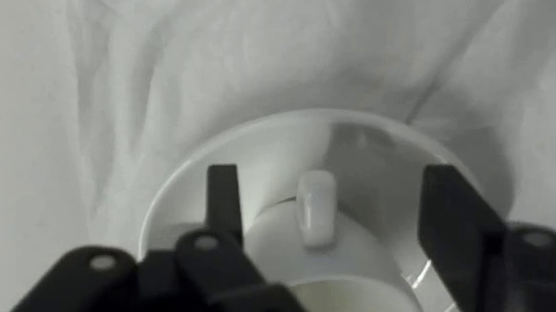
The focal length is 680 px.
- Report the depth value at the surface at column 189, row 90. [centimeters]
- About 21.6cm.
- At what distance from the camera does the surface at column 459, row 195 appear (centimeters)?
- About 15.1cm.
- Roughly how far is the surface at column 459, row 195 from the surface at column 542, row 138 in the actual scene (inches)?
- About 4.0in.
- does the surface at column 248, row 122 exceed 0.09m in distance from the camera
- Yes.
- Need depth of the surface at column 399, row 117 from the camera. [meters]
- About 0.228m.
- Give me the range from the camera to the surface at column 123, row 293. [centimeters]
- About 11.2cm.
